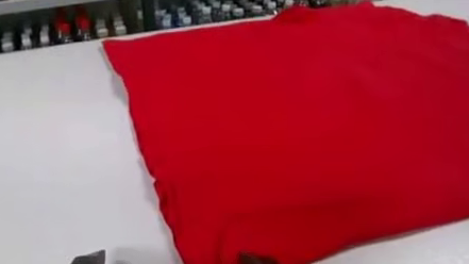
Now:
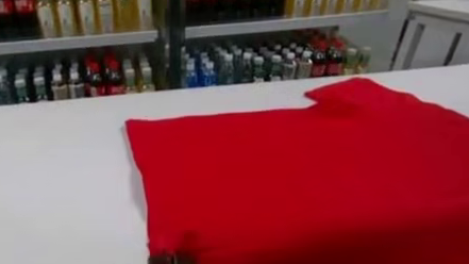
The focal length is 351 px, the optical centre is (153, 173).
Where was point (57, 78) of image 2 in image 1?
[27, 42]
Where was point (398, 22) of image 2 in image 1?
out of view
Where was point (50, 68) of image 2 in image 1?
[19, 33]
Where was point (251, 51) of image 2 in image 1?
[230, 3]
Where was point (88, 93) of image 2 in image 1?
hidden
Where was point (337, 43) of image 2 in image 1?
out of view
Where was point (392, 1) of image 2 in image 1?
out of view
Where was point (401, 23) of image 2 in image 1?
out of view
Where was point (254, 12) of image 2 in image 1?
out of view
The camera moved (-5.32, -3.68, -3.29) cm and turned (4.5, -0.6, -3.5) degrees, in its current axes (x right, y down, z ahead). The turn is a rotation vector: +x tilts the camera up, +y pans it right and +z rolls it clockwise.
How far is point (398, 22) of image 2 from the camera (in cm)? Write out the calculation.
Same point in image 1: out of view, so can't triangulate
Depth by eye: about 140.7 cm
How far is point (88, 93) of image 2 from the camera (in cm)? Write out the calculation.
Same point in image 1: hidden, so can't triangulate
Depth by eye: about 139.6 cm
